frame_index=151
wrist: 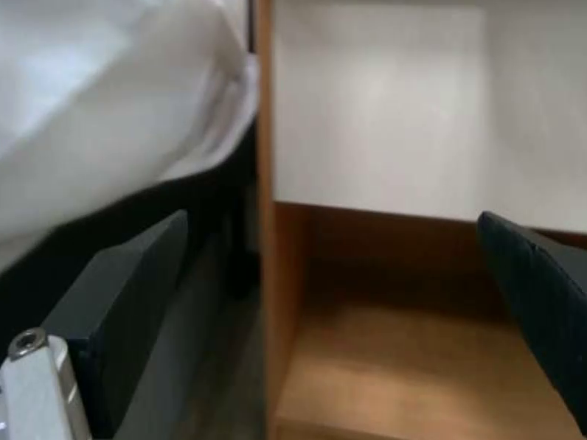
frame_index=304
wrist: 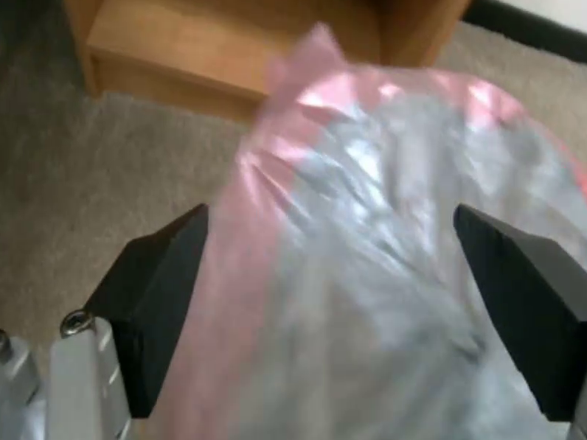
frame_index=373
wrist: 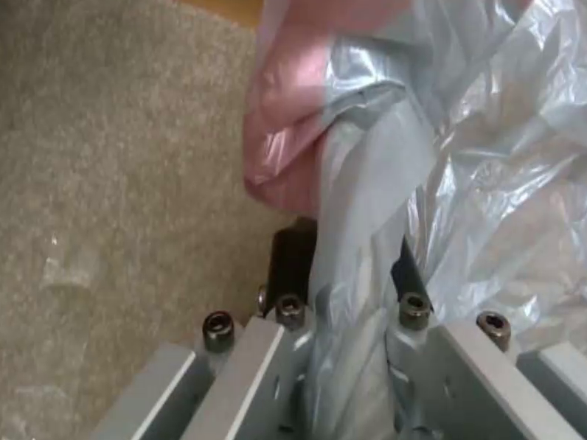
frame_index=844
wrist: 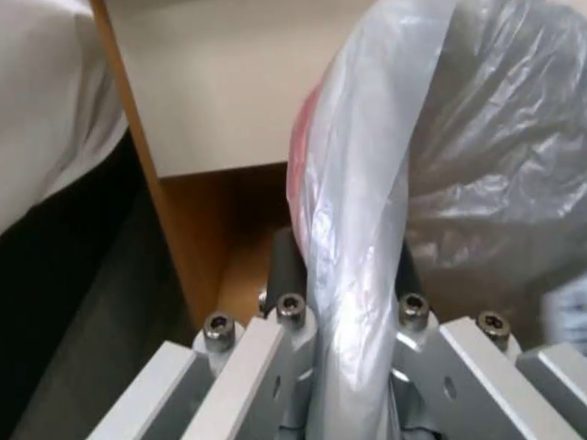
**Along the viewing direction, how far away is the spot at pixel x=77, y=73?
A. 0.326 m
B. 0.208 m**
A.

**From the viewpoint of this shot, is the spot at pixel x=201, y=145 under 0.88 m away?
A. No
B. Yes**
B.

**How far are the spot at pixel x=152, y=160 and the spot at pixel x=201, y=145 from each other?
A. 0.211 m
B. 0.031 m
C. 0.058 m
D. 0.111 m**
C.

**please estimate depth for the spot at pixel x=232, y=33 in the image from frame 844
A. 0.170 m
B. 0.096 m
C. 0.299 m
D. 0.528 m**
C.

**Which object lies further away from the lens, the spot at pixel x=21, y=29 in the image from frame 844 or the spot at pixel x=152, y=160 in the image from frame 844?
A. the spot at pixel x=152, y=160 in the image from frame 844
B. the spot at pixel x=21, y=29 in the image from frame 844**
A.

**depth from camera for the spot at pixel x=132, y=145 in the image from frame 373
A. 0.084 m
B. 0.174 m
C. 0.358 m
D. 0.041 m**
C.

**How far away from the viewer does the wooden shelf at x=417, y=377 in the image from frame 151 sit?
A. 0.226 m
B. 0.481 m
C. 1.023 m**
B.

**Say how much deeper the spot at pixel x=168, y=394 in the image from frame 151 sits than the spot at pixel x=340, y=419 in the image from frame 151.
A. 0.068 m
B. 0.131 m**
A.

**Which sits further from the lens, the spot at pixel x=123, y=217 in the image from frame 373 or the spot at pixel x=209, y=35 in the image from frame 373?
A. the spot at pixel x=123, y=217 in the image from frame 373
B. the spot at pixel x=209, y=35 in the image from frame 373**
B.

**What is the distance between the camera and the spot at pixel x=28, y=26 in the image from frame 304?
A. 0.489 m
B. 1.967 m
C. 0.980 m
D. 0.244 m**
A.

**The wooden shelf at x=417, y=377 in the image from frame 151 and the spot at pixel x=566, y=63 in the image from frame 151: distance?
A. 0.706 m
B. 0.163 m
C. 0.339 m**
C.

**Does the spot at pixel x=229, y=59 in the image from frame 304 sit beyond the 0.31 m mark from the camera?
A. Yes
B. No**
A.

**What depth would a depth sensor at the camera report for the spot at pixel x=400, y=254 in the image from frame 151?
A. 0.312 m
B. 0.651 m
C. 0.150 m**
B.

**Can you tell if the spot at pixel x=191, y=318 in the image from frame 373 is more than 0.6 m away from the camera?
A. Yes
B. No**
B.

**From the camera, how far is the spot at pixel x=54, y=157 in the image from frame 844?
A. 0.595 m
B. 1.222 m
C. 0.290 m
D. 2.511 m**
C.

